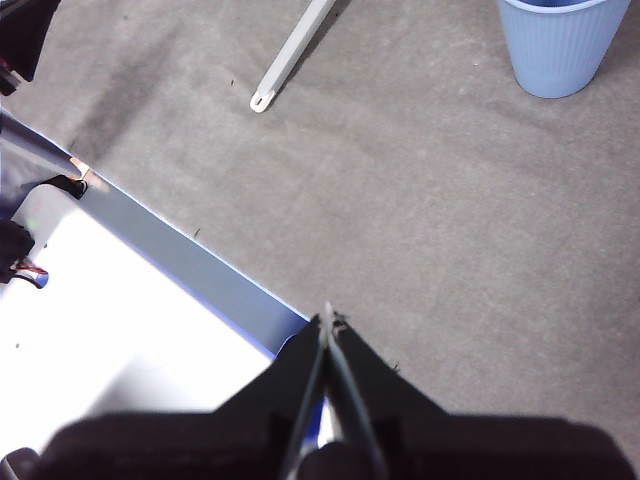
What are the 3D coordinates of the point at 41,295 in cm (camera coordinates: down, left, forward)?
(5.9, 29.4, 46.6)

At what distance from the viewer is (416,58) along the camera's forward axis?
0.385m

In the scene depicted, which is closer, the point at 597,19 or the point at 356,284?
the point at 597,19

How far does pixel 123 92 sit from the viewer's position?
1.670ft

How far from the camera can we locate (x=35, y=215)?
502 millimetres

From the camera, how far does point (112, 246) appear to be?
450 millimetres

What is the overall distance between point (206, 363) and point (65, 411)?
0.158m

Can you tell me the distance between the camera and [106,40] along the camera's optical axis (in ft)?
1.791

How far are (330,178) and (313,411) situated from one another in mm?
294

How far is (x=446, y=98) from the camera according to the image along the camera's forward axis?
0.365 m

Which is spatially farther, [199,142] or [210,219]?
[199,142]

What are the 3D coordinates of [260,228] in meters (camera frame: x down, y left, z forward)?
(-0.009, 0.059, 0.395)

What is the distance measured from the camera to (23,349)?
0.457 metres

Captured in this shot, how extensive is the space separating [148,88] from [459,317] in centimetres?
40.5

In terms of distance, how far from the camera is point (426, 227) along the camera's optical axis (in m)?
0.342

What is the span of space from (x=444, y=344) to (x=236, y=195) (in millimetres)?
224

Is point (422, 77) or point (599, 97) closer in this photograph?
point (599, 97)
